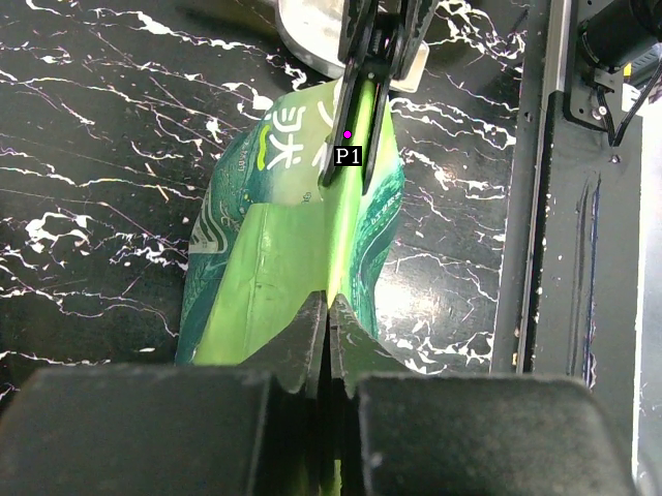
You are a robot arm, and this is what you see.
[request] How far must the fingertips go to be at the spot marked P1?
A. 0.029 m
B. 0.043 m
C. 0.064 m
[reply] C. 0.064 m
